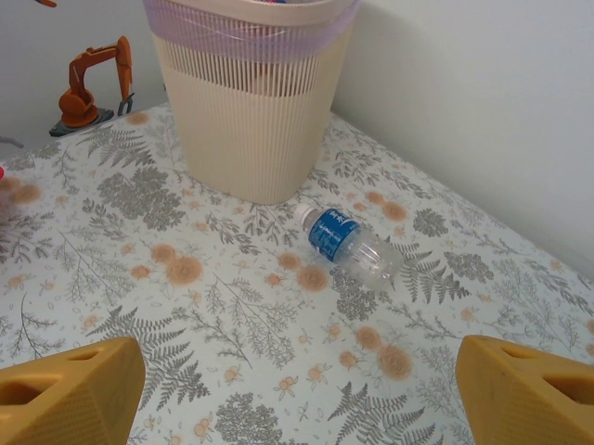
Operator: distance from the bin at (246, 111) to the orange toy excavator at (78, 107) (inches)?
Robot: Close to 17.7 inches.
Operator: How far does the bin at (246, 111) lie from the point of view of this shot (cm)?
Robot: About 44.7 centimetres from the camera.
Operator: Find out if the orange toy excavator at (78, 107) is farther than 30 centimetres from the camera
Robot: Yep
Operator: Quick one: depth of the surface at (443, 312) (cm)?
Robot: The depth is 48.6 centimetres.
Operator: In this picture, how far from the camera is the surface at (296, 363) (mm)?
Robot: Roughly 423 millimetres.
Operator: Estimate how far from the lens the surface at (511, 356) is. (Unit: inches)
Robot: 3.1 inches.
